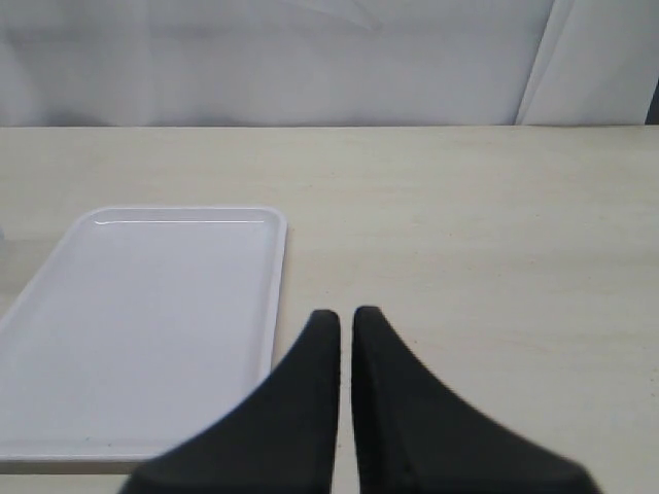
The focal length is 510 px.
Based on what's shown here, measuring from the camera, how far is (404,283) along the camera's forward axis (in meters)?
0.390

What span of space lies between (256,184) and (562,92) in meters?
0.378

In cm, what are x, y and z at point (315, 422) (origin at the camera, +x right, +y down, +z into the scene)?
(-0.2, 2.6, 6.8)

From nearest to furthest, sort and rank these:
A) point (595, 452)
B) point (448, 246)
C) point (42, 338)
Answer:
point (595, 452)
point (42, 338)
point (448, 246)

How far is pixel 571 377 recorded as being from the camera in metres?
0.320

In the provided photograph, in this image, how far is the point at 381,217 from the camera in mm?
464

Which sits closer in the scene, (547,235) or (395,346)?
(395,346)

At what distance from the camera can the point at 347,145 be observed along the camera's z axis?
58.9cm

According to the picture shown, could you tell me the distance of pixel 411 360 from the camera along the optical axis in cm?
8.9

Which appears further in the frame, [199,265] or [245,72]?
[245,72]

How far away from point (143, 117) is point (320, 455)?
0.640 m

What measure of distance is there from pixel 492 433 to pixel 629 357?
32.5 centimetres

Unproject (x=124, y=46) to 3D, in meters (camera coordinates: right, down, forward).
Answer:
(-0.233, -0.205, 0.584)

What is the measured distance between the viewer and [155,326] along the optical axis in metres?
0.355

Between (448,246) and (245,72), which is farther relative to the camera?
(245,72)

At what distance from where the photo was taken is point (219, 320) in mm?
360

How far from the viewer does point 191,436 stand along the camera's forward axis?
0.287m

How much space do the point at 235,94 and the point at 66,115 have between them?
8.45 inches

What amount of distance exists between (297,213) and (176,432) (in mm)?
229

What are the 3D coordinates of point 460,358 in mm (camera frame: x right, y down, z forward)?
(86, 86, 331)

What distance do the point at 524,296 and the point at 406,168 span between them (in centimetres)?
21.1

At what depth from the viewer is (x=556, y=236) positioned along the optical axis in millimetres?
441

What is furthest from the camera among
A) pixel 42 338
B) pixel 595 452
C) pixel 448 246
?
pixel 448 246
